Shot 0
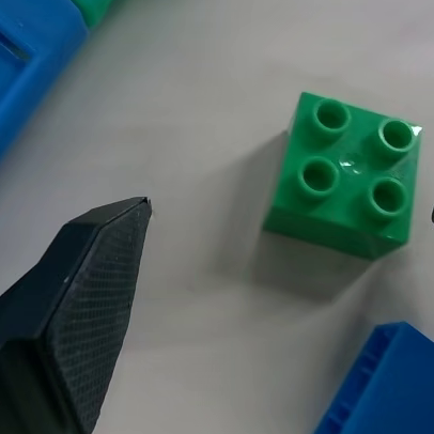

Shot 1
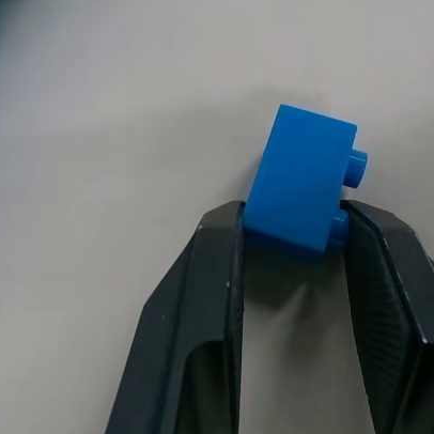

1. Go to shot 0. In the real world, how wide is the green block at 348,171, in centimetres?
3.2
